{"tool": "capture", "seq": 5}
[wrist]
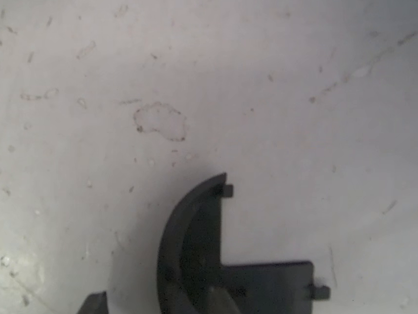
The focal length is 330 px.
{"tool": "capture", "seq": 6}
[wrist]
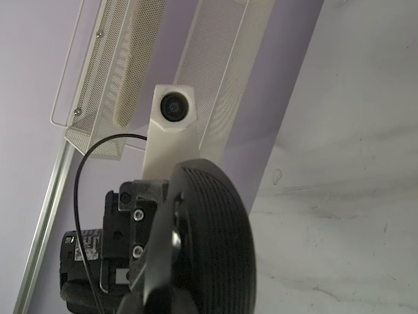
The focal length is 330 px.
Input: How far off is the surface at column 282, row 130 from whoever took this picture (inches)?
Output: 27.0 in.
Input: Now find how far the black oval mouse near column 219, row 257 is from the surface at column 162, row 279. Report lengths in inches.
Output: 0.8 in.
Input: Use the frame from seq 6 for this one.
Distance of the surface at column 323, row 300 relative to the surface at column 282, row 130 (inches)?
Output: 11.6 in.
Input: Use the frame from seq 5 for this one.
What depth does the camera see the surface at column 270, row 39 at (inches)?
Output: 4.0 in.
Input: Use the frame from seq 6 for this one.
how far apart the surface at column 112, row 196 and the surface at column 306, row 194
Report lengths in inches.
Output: 16.2 in.
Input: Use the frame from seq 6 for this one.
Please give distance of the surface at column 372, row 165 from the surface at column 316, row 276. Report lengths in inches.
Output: 6.6 in.
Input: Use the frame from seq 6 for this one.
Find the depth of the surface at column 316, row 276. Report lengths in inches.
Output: 20.7 in.
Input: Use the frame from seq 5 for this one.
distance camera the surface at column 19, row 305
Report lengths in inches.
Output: 3.9 in.
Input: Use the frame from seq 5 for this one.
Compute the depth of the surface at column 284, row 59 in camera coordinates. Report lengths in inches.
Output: 4.1 in.
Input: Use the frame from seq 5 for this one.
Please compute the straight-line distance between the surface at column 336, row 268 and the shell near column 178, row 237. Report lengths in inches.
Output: 2.2 in.
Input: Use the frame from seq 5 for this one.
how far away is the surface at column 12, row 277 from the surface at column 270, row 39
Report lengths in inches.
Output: 4.1 in.
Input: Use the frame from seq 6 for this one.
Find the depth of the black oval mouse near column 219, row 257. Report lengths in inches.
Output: 4.1 in.
